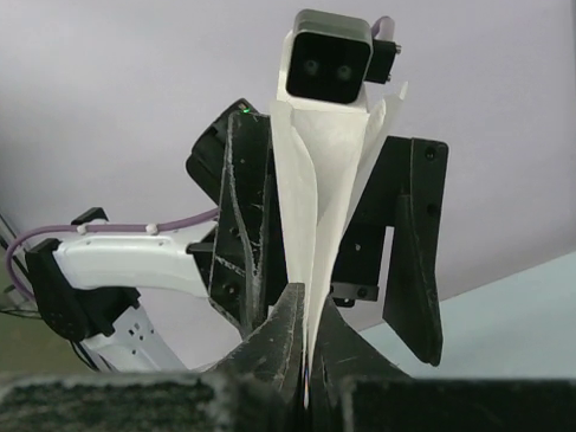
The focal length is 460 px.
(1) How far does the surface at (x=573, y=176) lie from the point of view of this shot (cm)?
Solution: Approximately 87.1 centimetres.
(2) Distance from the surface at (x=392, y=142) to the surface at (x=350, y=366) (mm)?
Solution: The distance is about 188 millimetres.
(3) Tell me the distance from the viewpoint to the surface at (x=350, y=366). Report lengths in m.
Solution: The depth is 0.079 metres.
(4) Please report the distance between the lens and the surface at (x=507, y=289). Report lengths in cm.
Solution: Maybe 84.3 centimetres.
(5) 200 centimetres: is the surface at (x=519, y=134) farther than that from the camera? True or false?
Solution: False.
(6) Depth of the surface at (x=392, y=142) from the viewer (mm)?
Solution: Depth: 249 millimetres.
